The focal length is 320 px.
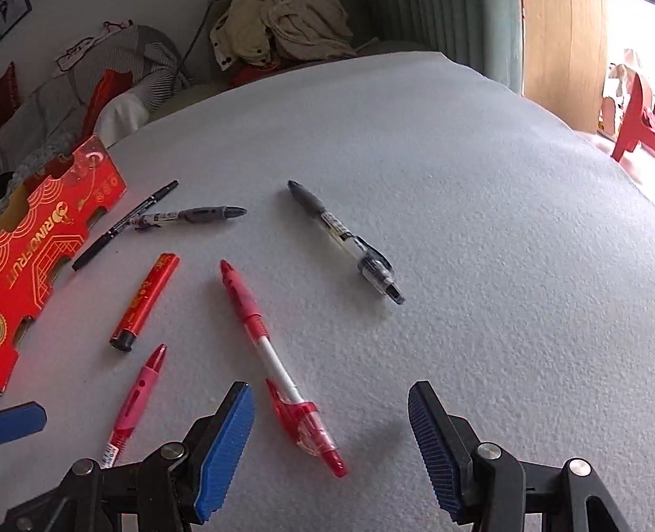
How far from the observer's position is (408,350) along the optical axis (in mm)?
139

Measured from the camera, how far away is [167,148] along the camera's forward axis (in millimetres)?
419

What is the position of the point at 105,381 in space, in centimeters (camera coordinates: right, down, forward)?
(-14.0, 6.7, 15.7)

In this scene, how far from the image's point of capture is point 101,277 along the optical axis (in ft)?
0.764

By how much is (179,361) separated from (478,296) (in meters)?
0.162

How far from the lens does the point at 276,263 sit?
0.195 meters

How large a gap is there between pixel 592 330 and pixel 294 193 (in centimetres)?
21.1

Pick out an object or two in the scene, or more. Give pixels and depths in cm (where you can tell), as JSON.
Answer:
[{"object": "clear-barrelled red pen", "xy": [276, 360]}, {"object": "black pen", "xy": [344, 240], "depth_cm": 18.4}, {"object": "lighter", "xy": [146, 302], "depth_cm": 18.5}]

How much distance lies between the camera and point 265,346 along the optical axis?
5.81 inches

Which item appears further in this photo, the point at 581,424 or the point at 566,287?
the point at 566,287

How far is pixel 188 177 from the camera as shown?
1.041 feet

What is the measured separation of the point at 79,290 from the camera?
0.230m

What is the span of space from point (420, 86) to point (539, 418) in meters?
0.424

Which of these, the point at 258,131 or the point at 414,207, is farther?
the point at 258,131

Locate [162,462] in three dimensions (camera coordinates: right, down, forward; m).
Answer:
(-0.043, 0.049, 0.063)

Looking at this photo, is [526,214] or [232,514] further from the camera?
[526,214]

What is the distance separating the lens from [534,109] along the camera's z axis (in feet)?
0.998

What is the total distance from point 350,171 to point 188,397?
0.652ft
